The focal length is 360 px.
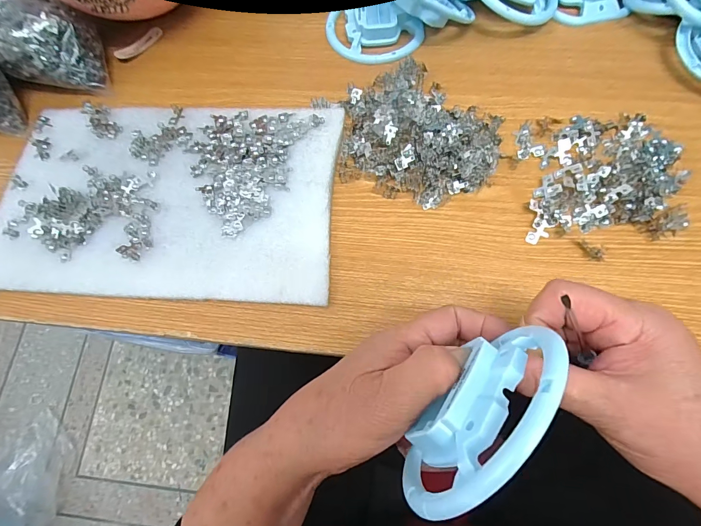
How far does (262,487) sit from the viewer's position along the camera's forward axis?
0.624 ft

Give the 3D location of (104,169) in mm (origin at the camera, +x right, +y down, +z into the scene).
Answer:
(-228, -86, 335)

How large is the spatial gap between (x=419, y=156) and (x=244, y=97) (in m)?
0.19

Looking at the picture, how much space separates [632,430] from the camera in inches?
6.65

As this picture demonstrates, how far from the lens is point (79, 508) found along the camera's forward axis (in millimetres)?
972

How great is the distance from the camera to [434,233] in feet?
0.97

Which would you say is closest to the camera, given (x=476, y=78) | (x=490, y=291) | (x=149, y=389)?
(x=490, y=291)

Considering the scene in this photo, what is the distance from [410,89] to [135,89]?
0.28m

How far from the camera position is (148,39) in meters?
0.40

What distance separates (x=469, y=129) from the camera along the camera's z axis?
31.7 cm

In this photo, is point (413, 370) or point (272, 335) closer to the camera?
point (413, 370)

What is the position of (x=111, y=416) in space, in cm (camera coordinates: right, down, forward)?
(-68.8, 44.2, 103.7)

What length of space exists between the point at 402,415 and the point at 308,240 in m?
0.17

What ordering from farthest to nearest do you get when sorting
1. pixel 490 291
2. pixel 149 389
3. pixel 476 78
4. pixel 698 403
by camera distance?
pixel 149 389
pixel 476 78
pixel 490 291
pixel 698 403

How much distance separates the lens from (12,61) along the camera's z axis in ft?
1.14

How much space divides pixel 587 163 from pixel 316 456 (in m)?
0.31

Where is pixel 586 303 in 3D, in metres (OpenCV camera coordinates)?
(0.120, 0.021, 0.183)

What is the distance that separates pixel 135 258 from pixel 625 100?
0.45m

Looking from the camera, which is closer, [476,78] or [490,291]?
[490,291]

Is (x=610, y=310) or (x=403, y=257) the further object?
(x=403, y=257)

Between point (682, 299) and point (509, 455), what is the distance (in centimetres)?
23.5

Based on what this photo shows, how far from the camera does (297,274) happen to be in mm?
283

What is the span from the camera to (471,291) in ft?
0.91
